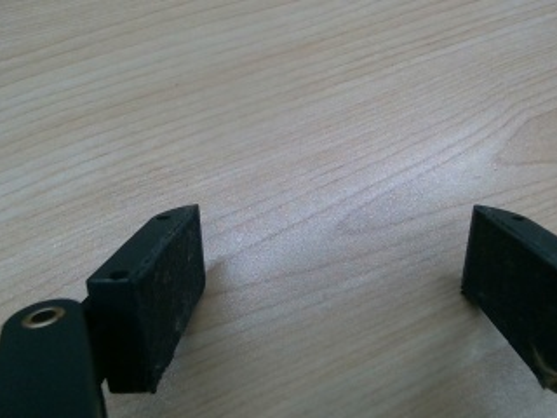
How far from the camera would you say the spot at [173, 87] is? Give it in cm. That's 14.4 cm.
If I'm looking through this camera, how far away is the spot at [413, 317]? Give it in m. It's about 0.099 m away.
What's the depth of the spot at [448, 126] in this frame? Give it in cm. Around 13.0 cm.
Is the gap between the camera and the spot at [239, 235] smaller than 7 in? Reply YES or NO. YES
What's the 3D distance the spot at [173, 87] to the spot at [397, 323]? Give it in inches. I'd say 4.5 in.
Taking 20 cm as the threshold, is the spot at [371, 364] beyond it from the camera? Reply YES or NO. NO
